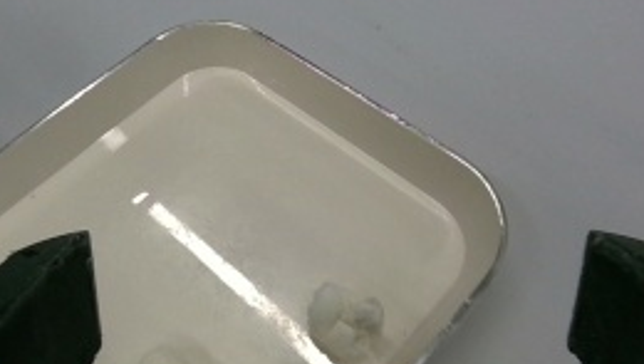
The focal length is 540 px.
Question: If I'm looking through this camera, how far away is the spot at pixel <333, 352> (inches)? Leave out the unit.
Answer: 6.0

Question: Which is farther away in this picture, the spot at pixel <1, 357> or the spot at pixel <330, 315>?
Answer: spot at pixel <330, 315>

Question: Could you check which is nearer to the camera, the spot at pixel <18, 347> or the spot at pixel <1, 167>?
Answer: spot at pixel <18, 347>

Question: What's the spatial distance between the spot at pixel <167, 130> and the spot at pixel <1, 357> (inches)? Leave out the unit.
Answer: 5.9

